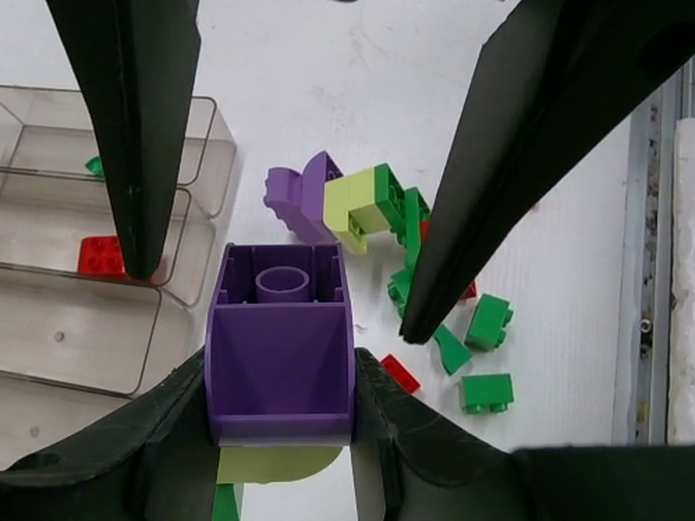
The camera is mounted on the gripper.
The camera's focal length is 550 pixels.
nearer item, the bright green brick near (488, 394) vs the purple brick near (280, 374): the purple brick
width of the purple brick near (280, 374): 3 cm
